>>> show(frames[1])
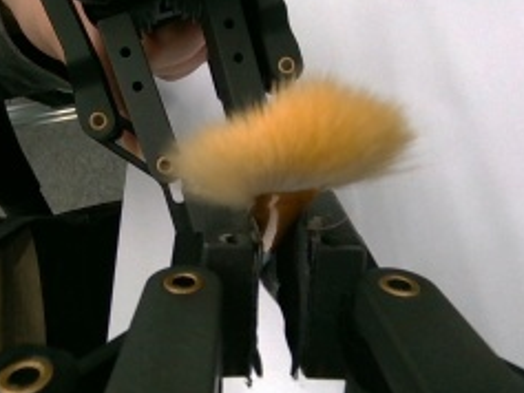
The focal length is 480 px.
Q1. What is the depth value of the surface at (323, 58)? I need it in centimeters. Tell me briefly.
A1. The depth is 33.2 centimeters.

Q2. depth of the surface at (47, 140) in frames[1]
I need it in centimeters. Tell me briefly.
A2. About 122.0 centimeters from the camera.

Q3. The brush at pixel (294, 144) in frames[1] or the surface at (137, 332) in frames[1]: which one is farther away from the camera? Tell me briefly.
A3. The brush at pixel (294, 144) in frames[1] is further away.

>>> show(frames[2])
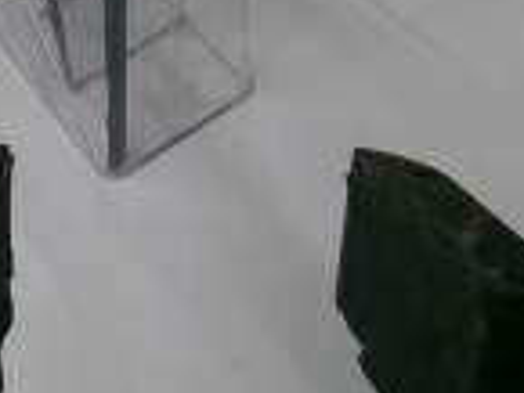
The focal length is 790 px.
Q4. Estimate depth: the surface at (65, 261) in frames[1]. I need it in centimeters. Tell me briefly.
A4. Somewhere near 41.0 centimeters.

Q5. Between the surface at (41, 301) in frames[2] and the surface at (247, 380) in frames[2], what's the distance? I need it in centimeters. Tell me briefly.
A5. roughly 6.5 centimeters

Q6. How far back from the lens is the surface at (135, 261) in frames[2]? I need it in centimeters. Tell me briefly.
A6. It's roughly 23.5 centimeters from the lens.

